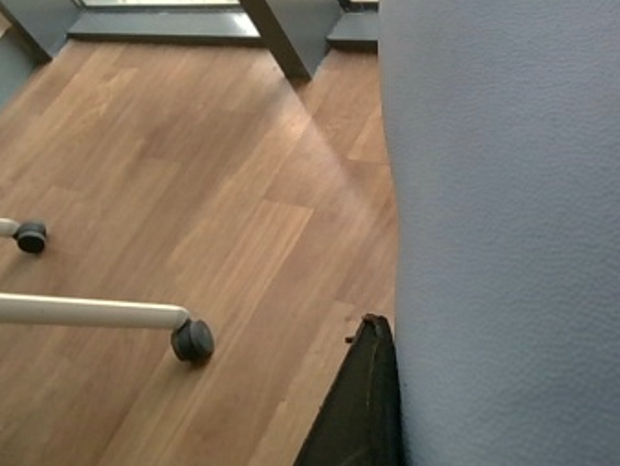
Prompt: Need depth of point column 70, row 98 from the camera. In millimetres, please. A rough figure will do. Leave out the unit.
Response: 1611

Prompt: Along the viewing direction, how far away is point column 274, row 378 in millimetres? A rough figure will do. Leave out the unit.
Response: 923

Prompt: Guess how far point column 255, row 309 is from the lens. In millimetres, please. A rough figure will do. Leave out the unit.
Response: 1006

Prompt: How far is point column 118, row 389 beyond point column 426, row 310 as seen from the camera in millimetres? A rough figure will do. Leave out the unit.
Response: 953

